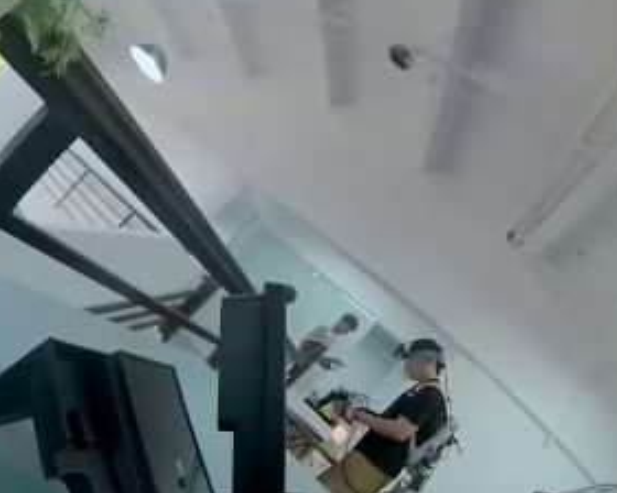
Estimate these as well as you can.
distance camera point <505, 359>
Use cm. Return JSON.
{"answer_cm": 299.1}
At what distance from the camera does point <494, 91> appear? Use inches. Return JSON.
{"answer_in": 108.3}
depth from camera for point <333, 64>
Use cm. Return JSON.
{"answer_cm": 386.9}
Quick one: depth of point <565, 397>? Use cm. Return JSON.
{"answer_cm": 273.2}
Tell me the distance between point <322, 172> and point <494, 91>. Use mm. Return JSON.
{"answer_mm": 2068}
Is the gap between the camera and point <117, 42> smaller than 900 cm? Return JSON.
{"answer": true}
